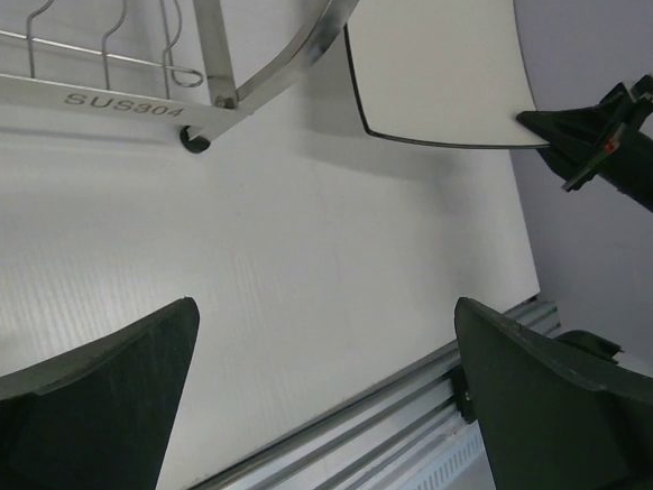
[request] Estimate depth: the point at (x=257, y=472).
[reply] Roughly 33.2 centimetres
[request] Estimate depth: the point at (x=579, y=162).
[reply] Roughly 44.6 centimetres
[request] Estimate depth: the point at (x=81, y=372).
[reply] Roughly 8.3 centimetres
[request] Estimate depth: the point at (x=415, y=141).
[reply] Roughly 40.0 centimetres
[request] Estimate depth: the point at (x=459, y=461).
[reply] Roughly 52.1 centimetres
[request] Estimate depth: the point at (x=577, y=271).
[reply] Roughly 79.7 centimetres
